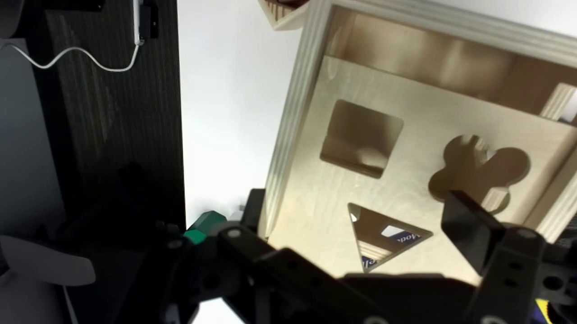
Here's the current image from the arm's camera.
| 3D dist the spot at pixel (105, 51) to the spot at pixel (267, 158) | 123.0 centimeters |
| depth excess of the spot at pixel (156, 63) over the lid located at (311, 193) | 105.9 centimeters |
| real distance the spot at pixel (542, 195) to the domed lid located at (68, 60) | Not in frame |
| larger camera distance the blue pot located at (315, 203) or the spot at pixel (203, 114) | No blue pot in view |
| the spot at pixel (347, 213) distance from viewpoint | 17.4 centimeters |
